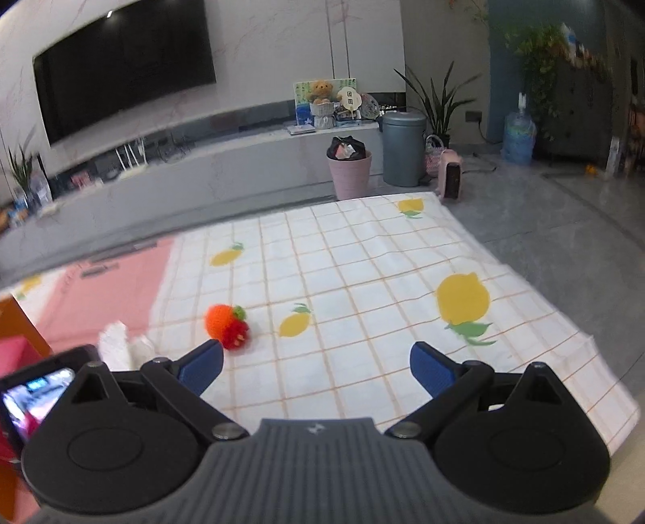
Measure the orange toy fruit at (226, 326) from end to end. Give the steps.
Real span ≈ 4.8 cm
Endpoints: (226, 304), (226, 348)
Span in the image = 348 - 304 = 44 px
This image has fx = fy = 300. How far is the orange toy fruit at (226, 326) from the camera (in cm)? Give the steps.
Distance from the camera = focal length × real span / span in the image = 300 × 4.8 / 44 = 32.7 cm
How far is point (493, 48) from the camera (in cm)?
152.1
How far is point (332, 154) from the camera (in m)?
1.304
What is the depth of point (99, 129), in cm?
138.6
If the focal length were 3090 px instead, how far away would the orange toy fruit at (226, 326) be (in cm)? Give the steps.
Distance from the camera = focal length × real span / span in the image = 3090 × 4.8 / 44 = 337.1 cm
